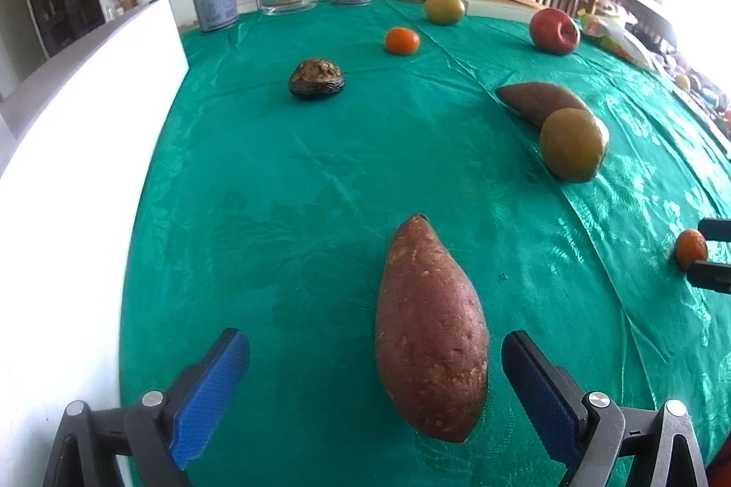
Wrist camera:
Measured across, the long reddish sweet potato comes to 1.5 in.
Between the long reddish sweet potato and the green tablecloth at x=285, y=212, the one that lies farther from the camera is the green tablecloth.
